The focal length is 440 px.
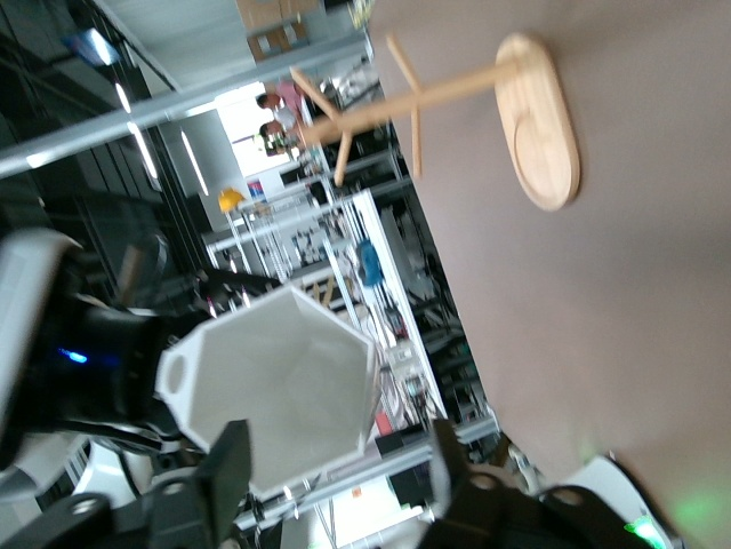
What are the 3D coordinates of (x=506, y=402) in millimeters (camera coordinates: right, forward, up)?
(366, 1170, -333)

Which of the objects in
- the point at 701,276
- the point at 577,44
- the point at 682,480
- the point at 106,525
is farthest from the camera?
the point at 682,480

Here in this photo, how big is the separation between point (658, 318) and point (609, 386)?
0.193 metres

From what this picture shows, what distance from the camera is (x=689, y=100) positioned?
0.355 metres

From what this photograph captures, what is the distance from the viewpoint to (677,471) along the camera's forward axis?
55.1cm

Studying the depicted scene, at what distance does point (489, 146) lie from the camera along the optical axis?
736 mm

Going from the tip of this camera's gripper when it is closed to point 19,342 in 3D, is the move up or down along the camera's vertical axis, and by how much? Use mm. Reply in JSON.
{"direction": "up", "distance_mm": 29}

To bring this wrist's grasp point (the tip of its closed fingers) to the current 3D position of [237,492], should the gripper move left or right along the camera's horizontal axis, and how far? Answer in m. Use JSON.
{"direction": "left", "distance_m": 0.031}

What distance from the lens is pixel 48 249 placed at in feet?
0.703

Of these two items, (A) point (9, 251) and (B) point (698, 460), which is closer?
(A) point (9, 251)

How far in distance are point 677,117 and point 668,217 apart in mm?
96

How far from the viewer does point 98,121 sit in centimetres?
111.3

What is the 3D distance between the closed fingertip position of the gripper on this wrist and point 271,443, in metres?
0.044

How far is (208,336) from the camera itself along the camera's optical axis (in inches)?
7.76

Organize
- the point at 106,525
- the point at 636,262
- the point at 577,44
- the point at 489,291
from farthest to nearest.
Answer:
the point at 489,291 → the point at 636,262 → the point at 577,44 → the point at 106,525

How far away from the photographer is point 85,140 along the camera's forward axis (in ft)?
3.683

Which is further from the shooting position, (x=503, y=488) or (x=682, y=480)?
(x=682, y=480)

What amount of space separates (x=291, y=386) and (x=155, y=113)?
44.75 inches

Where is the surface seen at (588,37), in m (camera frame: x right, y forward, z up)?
(0.218, 0.434, 0.237)

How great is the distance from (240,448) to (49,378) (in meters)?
0.145

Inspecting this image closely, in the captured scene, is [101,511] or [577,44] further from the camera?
[577,44]

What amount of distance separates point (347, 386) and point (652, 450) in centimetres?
58.2

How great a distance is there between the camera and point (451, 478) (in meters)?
0.117

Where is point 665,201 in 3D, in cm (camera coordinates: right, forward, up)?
(28.3, 41.7, 7.1)

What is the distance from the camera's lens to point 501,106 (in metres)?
0.622

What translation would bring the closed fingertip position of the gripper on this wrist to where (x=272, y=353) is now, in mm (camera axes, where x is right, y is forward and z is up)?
(-32, 35, 25)

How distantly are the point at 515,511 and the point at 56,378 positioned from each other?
0.747 feet
